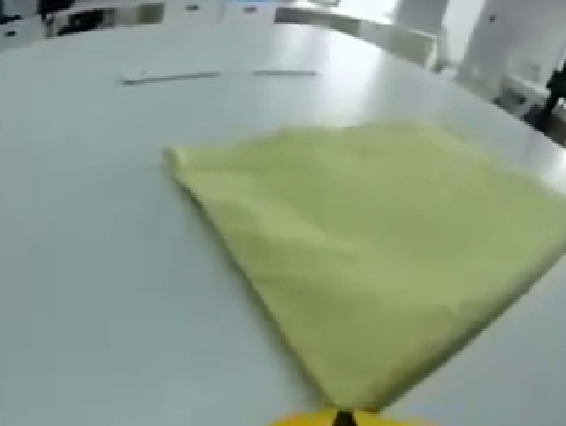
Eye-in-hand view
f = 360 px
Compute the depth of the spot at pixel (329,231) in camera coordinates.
21.5 centimeters

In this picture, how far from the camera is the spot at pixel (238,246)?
19.7 centimeters

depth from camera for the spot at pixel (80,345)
14.0 centimeters

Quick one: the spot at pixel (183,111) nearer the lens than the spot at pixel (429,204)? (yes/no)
no

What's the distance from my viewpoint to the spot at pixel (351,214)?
23.2 centimeters

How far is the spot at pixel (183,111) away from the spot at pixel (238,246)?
20.6 centimeters

